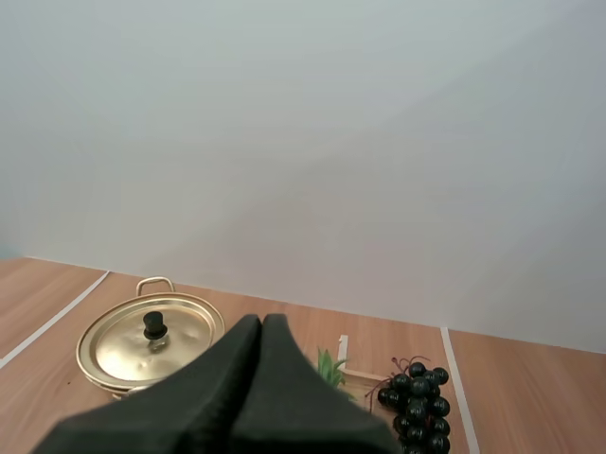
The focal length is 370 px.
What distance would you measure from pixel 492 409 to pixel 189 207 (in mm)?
526

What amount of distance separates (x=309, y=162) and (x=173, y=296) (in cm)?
27.3

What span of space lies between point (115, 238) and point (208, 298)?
20.2 cm

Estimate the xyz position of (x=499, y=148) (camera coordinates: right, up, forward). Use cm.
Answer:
(25.5, 10.7, 47.8)

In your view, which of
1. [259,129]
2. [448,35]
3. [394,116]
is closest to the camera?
[448,35]

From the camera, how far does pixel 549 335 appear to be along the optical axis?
23.01 inches

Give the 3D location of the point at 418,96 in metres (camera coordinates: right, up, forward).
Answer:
(0.145, 0.172, 0.466)

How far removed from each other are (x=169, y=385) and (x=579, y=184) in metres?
0.575

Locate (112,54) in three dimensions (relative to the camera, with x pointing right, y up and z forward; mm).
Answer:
(-269, 246, 507)

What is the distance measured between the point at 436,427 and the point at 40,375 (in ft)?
1.620

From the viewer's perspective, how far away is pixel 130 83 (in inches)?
20.53

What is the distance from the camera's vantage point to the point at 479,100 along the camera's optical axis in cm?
45.6

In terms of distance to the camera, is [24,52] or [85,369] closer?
[85,369]

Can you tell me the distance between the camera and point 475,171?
49.6 cm

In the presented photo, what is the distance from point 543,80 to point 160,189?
1.821ft

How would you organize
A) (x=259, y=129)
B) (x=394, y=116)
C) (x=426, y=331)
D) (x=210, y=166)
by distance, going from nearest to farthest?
(x=394, y=116)
(x=259, y=129)
(x=210, y=166)
(x=426, y=331)

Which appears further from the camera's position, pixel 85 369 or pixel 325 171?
pixel 325 171

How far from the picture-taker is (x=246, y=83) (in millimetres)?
495

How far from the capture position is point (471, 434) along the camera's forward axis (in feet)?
1.444

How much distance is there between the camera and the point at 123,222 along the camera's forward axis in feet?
2.085

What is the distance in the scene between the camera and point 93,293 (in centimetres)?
63.1

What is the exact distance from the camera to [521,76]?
437 mm
